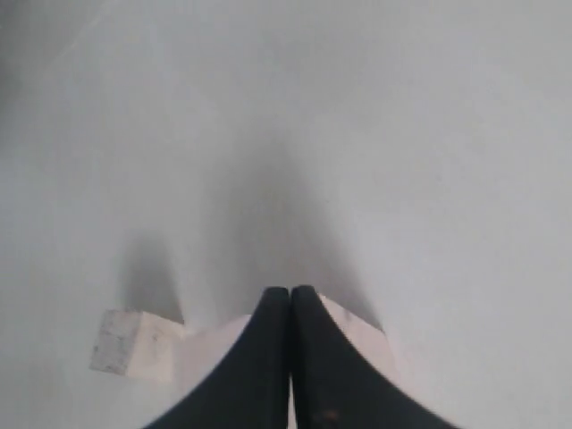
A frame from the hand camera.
> Estimate how far from the lens the surface at (149,222) is. Use inches.
15.6 inches.
> Is it more than 30 inches from the camera to the surface at (185,203)? Return a boolean.
False
> Quick one: depth of the surface at (55,124)? Use inches.
23.5 inches.
> Distance of the surface at (55,124) relative to the surface at (279,110)? Use inches.
15.0 inches.
> How far is the surface at (65,370) from where the picture was taken? Use inches.
14.6 inches.
> How far from the camera would you say the surface at (55,180) is? Use inches.
20.8 inches.
> Check whether the distance from the camera to the surface at (482,95) is below 7 inches. Return a boolean.
False
> how far between the surface at (149,222) and the surface at (65,370)
Use inches.
5.5 inches.
